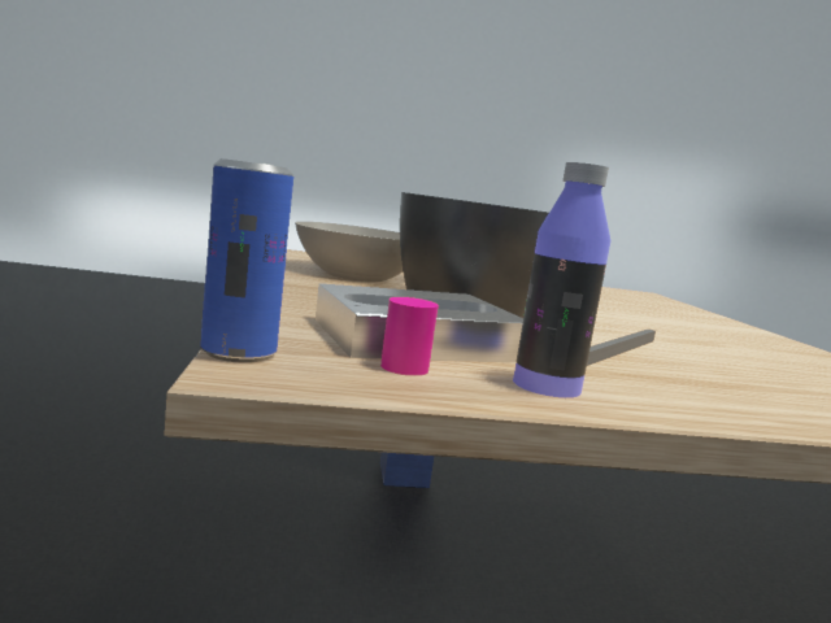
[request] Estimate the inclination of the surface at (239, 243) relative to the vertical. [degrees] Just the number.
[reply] 0
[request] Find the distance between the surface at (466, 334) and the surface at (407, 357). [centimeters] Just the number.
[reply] 8
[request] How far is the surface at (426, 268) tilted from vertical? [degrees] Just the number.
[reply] 14
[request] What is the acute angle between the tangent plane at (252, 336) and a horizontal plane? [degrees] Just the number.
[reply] 90
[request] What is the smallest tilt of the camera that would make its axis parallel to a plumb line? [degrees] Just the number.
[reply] 79
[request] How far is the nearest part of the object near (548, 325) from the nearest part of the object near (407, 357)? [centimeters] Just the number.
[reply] 6
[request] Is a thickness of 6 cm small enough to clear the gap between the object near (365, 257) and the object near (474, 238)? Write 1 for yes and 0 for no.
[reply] 0
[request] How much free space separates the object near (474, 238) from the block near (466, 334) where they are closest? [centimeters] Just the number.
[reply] 2
